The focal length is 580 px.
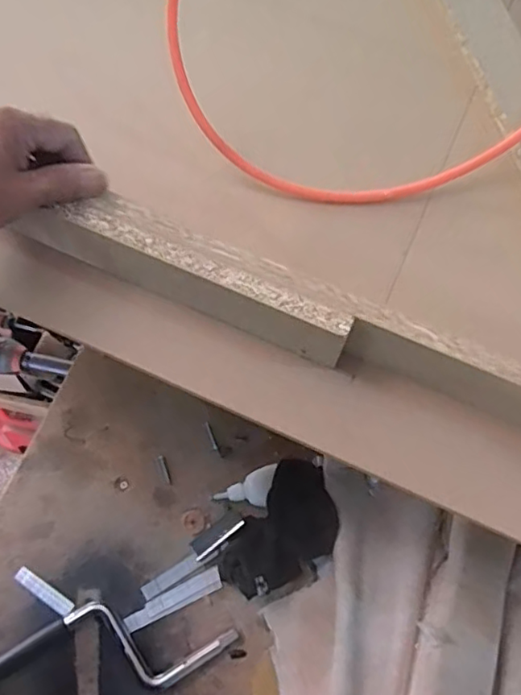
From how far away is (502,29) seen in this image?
1.923ft

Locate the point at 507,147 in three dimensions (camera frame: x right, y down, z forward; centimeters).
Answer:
(21.0, -17.0, 50.1)

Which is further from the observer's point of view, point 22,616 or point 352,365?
point 22,616

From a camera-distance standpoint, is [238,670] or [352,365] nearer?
[352,365]

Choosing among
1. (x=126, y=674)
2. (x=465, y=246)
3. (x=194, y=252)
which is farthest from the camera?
(x=126, y=674)

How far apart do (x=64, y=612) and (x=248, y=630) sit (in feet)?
0.568

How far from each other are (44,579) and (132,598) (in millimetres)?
86

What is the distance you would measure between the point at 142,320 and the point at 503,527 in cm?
29.1

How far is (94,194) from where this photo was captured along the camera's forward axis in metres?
0.415

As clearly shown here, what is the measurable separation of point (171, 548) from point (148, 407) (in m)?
0.148

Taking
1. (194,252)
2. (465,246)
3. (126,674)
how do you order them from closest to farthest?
(194,252)
(465,246)
(126,674)

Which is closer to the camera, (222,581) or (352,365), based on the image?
(352,365)

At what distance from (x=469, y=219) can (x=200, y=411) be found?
0.328 meters

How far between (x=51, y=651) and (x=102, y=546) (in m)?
0.098

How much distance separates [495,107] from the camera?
0.539 metres

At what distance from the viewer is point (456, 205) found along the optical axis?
1.625 feet

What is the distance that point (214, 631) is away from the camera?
54.7cm

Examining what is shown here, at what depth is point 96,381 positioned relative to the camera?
2.074 feet

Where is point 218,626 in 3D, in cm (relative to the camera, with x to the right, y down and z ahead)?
(-4.0, 26.4, 55.0)

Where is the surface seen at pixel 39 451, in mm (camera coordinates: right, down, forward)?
(-231, 109, 606)

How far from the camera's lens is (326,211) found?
49.2 centimetres

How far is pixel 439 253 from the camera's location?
0.476 metres

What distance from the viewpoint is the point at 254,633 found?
552mm
